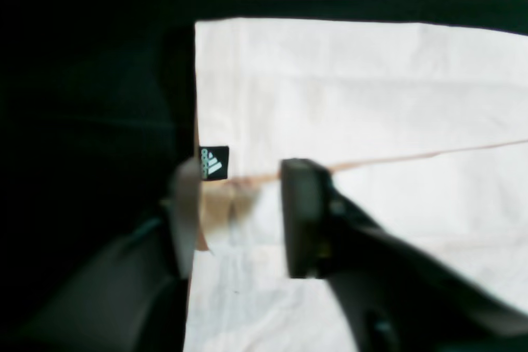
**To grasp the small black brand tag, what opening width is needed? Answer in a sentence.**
The breadth of the small black brand tag is about 0.6 inches.

